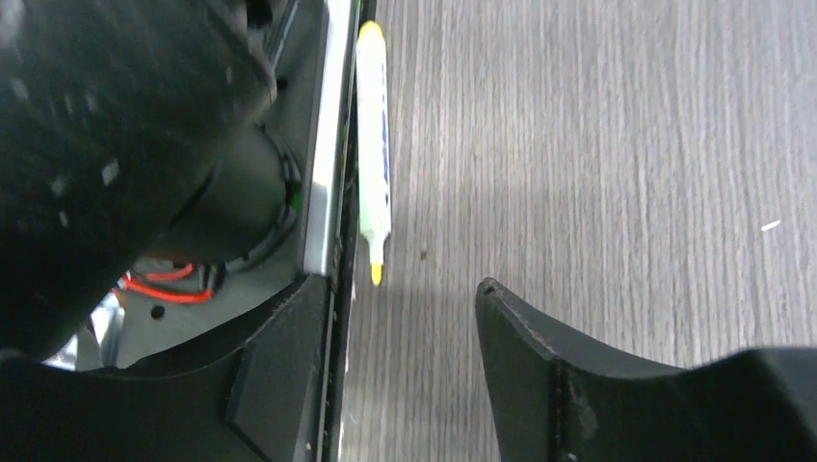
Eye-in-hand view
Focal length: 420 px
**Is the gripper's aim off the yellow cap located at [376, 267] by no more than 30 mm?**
yes

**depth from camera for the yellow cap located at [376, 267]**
172 mm

